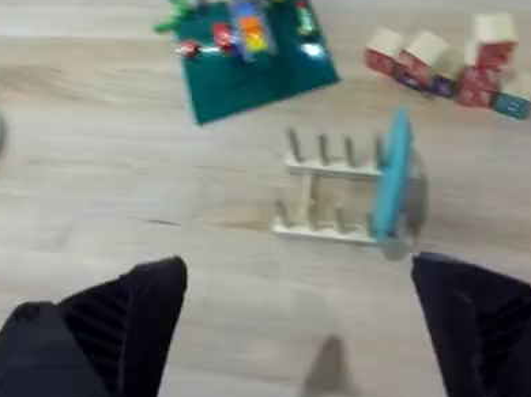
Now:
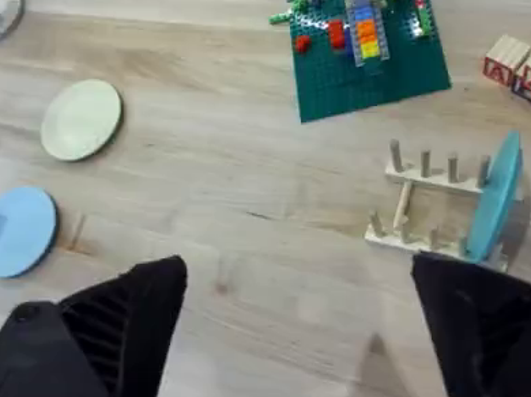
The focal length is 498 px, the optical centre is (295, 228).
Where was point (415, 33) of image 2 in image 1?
[300, 33]
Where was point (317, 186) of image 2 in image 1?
[219, 187]
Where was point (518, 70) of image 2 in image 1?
[398, 57]
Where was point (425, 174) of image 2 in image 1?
[325, 162]
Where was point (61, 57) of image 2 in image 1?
out of view
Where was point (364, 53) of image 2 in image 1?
[251, 47]
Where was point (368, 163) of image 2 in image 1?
[267, 159]
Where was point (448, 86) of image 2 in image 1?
[336, 80]
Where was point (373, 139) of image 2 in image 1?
[270, 135]
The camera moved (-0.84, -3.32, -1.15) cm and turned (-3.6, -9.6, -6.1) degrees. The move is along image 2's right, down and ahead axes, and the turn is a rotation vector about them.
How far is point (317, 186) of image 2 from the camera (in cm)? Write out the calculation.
In image 1: (219, 187)
Lens distortion: small
Corrected for the turn = (219, 187) rotated by (3.6, 9.6, 6.1) degrees = (309, 152)
Parallax in y = 152 − 186 = -34 px
Pixels from centre = 152 − 228 = -76 px
Depth = (focal length × move down − pixels from centre × move ahead) / parallax = (498 × (-3.32) − (-76) × (-1.15)) / (-34) = (-1653.36 − 87.4) / (-34) = -1740.76 / (-34) = 51.2 cm
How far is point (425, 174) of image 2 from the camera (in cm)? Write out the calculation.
In image 1: (325, 162)
Lens distortion: small
Corrected for the turn = (325, 162) rotated by (3.6, 9.6, 6.1) degrees = (420, 136)
Parallax in y = 136 − 174 = -38 px
Pixels from centre = 136 − 228 = -92 px
Depth = (focal length × move down − pixels from centre × move ahead) / parallax = (498 × (-3.32) − (-92) × (-1.15)) / (-38) = (-1653.36 − 105.8) / (-38) = -1759.16 / (-38) = 46.3 cm
